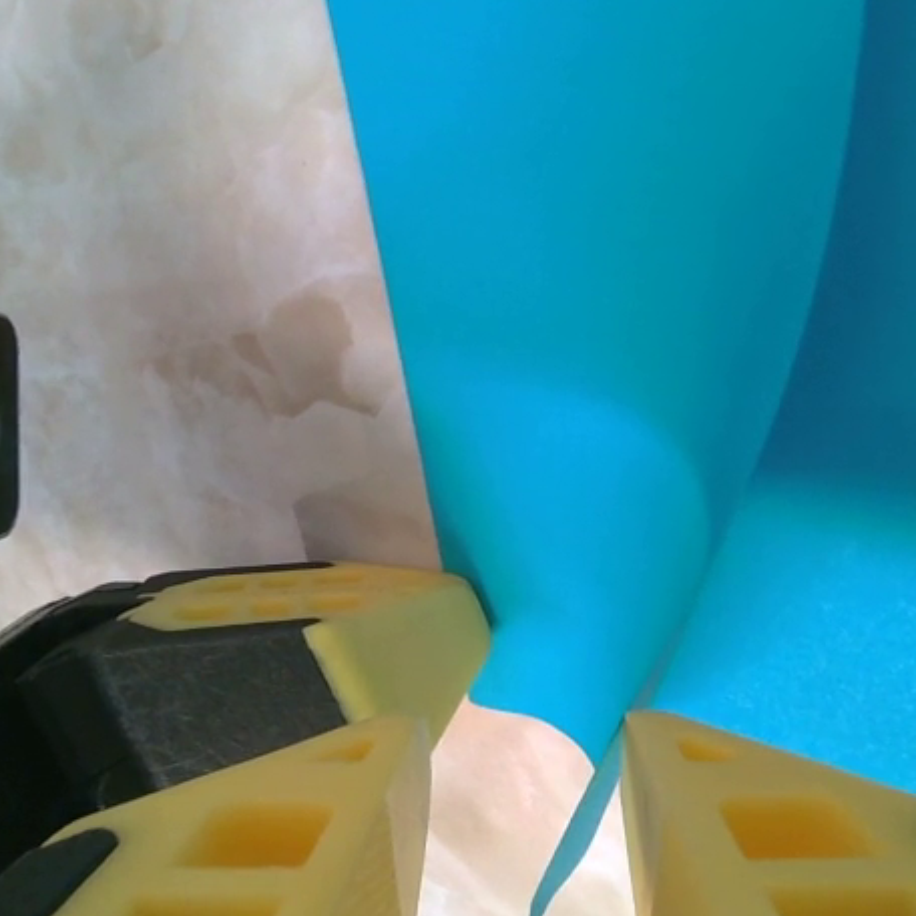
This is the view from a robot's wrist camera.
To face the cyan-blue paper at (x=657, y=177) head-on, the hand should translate 19 mm right and 58 mm up.
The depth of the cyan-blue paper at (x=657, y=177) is 116 mm.
